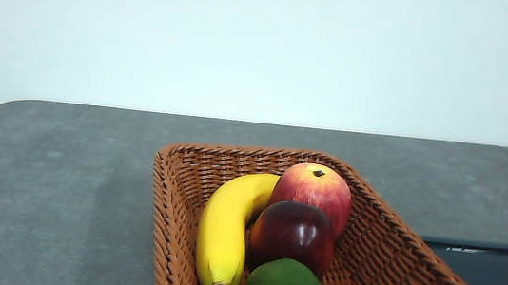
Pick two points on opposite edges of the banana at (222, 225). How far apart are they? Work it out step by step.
Physical span ~ 3.9 cm
Endpoints: (200, 217), (245, 234)
Apparent span = sqrt((245 - 200)**2 + (234 - 217)**2) = 48 px
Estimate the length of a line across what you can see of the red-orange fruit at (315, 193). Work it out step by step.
Physical span ~ 6.5 cm
Endpoints: (282, 175), (350, 213)
Apparent span = sqrt((350 - 282)**2 + (213 - 175)**2) = 78 px
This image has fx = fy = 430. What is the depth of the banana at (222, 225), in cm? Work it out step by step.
Distance = focal length * physical span / apparent span = 430 * 3.9 / 48 = 34.9 cm
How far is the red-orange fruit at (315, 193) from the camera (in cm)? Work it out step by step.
Distance = focal length * physical span / apparent span = 430 * 6.5 / 78 = 35.8 cm
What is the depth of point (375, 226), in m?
0.357
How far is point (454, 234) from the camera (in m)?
0.472
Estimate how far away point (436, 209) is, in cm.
52.1
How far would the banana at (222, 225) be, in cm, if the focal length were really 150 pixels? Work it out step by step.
Distance = focal length * physical span / apparent span = 150 * 3.9 / 48 = 12.2 cm
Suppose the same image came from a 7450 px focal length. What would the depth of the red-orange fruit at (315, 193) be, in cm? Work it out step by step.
Distance = focal length * physical span / apparent span = 7450 * 6.5 / 78 = 620.8 cm
